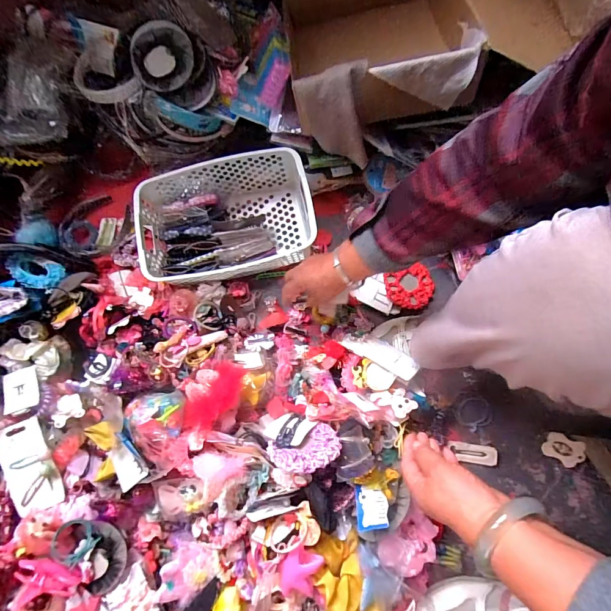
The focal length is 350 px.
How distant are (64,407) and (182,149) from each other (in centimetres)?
48.3

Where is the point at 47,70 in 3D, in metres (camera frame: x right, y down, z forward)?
(-0.454, -0.413, 0.623)

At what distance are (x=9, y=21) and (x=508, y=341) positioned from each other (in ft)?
3.453

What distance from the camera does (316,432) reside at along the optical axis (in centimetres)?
50.6

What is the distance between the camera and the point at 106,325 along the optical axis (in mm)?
612

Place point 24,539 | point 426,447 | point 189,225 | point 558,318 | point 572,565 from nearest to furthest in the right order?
point 558,318 < point 572,565 < point 426,447 < point 24,539 < point 189,225

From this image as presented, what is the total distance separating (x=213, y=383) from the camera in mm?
507

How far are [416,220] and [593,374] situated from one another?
232 mm

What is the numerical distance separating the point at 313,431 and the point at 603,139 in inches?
17.36

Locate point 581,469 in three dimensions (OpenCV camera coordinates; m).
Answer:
(0.436, 0.259, 0.560)

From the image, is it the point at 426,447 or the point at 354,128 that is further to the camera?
the point at 354,128

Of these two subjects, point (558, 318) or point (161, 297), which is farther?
point (161, 297)

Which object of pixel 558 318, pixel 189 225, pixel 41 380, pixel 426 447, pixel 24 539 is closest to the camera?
pixel 558 318

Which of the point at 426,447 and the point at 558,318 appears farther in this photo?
the point at 426,447

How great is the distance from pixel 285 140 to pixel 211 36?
20.4 centimetres

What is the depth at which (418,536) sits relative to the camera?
48.6 centimetres

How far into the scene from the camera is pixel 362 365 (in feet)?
1.809

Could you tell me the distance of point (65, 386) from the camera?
571 millimetres

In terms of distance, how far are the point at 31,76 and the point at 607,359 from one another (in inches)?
33.19

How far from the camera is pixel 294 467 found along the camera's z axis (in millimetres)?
439

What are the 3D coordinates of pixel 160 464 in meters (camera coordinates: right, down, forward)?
(-0.199, 0.219, 0.487)

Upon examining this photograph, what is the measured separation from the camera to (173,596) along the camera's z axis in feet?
1.655

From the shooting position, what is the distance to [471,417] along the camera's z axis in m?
0.583
